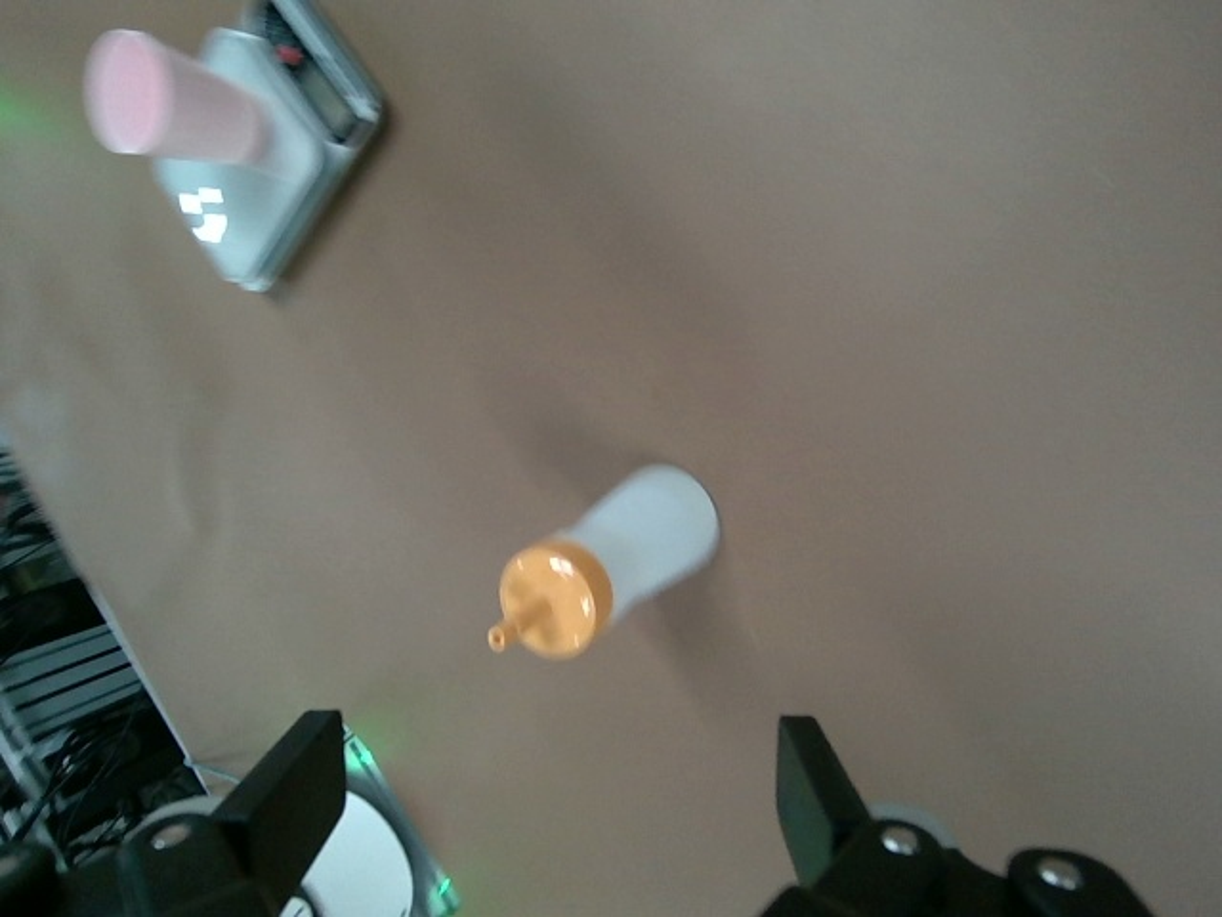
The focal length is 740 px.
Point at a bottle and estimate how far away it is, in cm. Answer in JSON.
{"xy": [638, 543], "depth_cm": 39.4}
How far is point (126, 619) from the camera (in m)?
0.819
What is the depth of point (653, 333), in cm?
47.0
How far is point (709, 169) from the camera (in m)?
0.437
